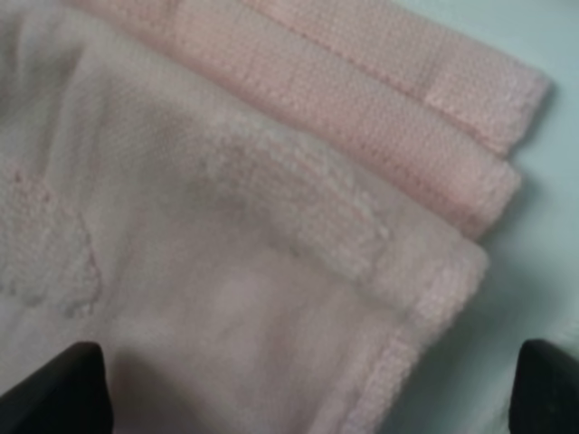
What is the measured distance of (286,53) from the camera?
10.0cm

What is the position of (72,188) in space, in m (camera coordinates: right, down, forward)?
(-0.043, -0.006, 0.108)

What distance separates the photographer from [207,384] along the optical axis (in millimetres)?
110

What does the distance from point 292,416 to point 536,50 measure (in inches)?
3.13

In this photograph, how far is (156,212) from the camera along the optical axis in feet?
0.351

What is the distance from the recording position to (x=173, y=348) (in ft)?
0.362

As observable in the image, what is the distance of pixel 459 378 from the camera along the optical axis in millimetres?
109

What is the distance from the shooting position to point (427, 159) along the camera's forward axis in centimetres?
9.8

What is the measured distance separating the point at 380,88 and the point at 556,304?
0.050 m

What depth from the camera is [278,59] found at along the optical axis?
3.95 inches

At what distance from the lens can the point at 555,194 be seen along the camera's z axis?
0.318 ft

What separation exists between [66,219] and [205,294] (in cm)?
3.1

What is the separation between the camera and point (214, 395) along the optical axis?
10.9cm

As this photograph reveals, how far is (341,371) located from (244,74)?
0.191 ft

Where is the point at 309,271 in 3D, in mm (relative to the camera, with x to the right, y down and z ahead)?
(3, 10, 104)

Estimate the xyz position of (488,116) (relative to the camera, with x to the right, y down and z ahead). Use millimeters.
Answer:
(34, -18, 96)

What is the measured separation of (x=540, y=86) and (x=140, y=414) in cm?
9.7
